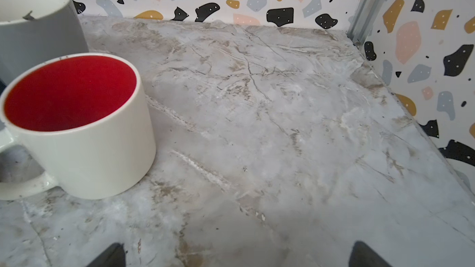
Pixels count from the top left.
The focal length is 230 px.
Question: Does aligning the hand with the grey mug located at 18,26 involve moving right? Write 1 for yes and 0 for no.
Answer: 0

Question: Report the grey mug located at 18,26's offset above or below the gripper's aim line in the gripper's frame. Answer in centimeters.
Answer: 7.0cm up.

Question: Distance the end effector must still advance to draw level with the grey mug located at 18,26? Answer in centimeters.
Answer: 12.3cm.

